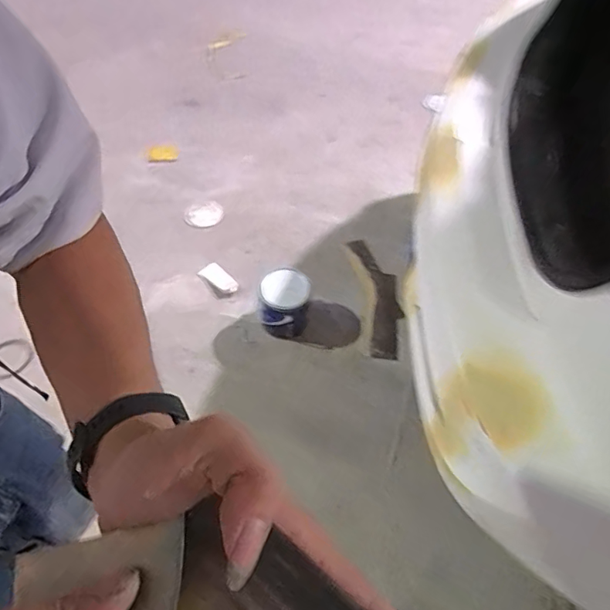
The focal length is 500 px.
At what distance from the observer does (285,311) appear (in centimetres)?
132.7

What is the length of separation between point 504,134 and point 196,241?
100.9 centimetres

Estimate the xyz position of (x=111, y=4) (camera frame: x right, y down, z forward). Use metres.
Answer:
(-0.756, -1.176, 1.962)

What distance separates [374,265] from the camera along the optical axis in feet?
5.207

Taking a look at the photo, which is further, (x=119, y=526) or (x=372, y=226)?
(x=372, y=226)

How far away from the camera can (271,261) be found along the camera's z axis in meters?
1.586

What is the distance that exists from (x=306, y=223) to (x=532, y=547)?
3.860 feet

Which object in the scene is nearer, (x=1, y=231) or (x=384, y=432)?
(x=1, y=231)

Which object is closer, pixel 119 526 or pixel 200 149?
pixel 119 526

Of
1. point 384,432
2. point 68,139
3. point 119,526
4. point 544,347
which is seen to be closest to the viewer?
point 119,526

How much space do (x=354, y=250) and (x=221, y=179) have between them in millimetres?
533

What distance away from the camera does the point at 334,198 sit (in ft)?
5.711

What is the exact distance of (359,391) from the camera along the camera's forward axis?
1399 mm

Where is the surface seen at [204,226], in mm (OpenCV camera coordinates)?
(-326, -254, 1625)

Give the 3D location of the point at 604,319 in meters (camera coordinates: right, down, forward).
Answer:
(0.370, 0.018, 0.620)

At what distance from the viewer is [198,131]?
178.0cm

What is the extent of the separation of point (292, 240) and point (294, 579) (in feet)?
4.818

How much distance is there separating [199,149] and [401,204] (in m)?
0.733

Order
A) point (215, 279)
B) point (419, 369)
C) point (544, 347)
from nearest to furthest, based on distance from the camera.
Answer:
point (544, 347), point (419, 369), point (215, 279)

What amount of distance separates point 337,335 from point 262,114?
0.934 m

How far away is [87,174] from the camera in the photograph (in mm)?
333

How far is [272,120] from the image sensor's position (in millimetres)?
1889

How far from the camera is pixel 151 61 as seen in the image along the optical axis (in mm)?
1860
